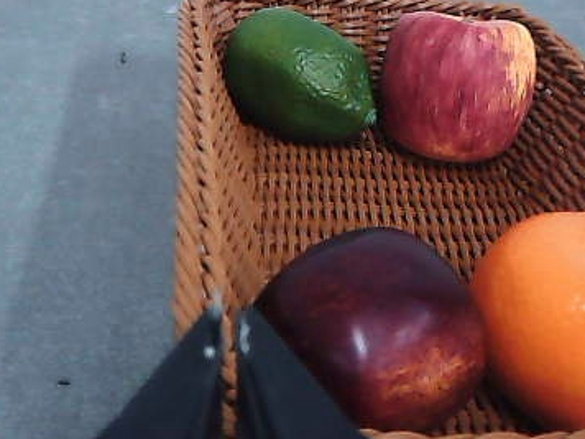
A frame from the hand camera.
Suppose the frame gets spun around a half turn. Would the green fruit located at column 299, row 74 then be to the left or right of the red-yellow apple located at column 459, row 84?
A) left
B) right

B) right

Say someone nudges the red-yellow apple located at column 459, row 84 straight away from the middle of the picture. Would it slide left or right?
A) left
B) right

B) right

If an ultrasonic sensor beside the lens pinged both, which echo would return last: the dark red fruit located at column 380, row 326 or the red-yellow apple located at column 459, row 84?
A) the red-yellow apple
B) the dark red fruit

A) the red-yellow apple

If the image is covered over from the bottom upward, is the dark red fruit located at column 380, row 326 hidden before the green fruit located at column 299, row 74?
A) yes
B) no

A) yes

